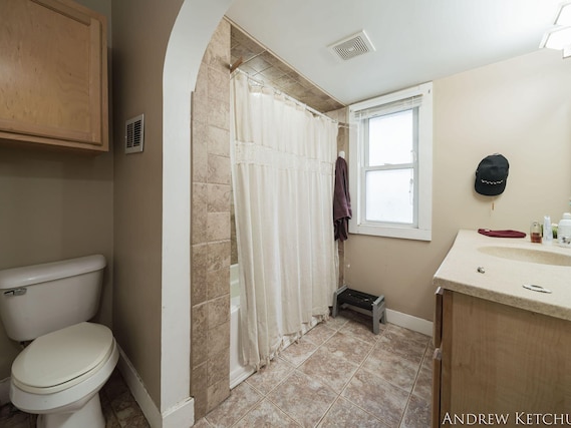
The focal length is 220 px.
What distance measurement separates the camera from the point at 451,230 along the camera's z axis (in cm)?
193

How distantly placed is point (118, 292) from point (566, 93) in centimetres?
314

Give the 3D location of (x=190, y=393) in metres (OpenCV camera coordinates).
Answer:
(-0.49, 0.92, 1.11)

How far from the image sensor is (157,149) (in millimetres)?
999

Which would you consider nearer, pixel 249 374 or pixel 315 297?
pixel 249 374

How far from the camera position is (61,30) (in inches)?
39.0

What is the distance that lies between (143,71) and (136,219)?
2.54 ft

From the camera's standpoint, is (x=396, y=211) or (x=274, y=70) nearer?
(x=274, y=70)

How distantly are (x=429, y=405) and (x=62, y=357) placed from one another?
1908mm

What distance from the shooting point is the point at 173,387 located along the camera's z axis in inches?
40.4

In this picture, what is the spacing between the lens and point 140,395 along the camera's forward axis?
3.81 feet

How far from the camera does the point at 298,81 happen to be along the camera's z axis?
75.5 inches

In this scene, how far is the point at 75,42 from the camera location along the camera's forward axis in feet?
3.36

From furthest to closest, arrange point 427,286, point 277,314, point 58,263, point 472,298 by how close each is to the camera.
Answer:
1. point 427,286
2. point 277,314
3. point 58,263
4. point 472,298

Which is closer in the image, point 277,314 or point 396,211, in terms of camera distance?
point 277,314

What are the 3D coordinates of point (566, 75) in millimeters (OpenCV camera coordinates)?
(1774, -879, 1531)

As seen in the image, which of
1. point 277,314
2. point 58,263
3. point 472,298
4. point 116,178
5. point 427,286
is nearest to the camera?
point 472,298

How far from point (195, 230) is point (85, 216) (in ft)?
2.88

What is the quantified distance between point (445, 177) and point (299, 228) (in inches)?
50.6

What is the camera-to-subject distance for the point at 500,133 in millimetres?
1740

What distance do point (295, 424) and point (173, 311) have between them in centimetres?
88

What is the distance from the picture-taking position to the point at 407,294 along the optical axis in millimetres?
2138

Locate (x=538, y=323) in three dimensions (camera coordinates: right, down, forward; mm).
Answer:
(713, 311, 678)
